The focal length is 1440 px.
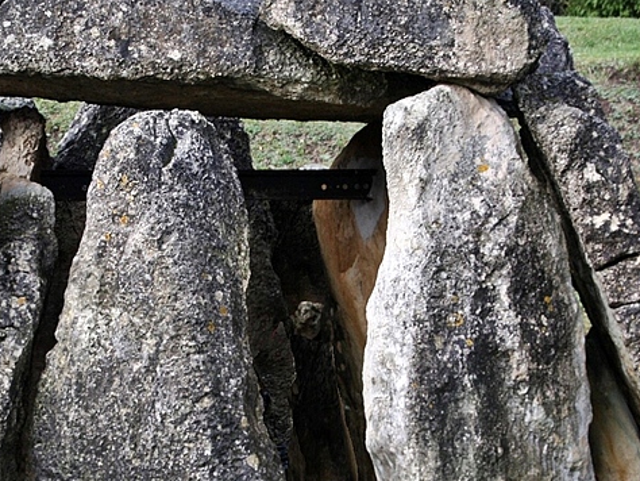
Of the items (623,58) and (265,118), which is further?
(623,58)

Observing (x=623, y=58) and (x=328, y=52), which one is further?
(x=623, y=58)

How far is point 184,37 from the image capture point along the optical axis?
1148 centimetres

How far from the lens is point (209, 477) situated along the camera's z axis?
33.9 feet

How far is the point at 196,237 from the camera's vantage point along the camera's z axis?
35.7 feet

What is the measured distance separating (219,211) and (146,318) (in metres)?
1.03

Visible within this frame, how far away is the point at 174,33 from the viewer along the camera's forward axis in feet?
37.6

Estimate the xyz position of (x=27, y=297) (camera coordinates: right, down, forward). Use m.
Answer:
(-2.30, 0.45, 11.22)

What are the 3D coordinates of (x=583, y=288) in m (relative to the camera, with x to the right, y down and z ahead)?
(2.27, 0.41, 12.52)

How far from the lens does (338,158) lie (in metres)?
14.6

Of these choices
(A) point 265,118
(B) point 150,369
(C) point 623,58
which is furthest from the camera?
(C) point 623,58

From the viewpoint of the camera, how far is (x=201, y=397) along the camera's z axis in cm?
1047

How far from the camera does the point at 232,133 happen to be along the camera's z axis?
49.9ft

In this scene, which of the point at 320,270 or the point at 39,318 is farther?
the point at 320,270

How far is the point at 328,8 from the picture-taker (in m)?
11.4

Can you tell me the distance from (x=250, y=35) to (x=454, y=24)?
1624 mm

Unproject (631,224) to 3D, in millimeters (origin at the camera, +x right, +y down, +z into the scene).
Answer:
(2507, -124, 11746)

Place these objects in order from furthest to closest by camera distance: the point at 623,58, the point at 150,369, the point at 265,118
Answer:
1. the point at 623,58
2. the point at 265,118
3. the point at 150,369

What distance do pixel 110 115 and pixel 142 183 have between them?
138 inches

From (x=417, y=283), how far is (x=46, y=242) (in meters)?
3.10

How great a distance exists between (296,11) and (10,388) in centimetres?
369

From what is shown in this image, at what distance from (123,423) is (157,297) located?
3.19ft

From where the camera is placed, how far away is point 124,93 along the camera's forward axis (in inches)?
477
